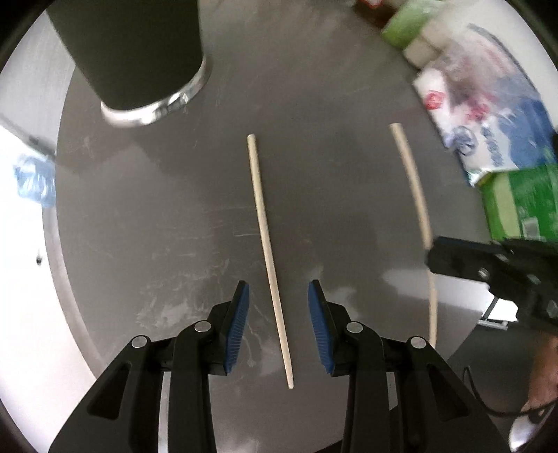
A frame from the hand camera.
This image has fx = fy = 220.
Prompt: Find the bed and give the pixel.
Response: The camera can't see the bed from here.

Prompt: Please report the distance between the lens and the spot at [230, 335].
Response: about 79 mm

Prompt: How far is the free chopstick seen at [267, 244] from where the picture was taken?
Response: about 145 mm

Prompt: Does the grey table seen at [146, 195] fall at a range of less than 300 mm from the camera? Yes or no?
Response: yes

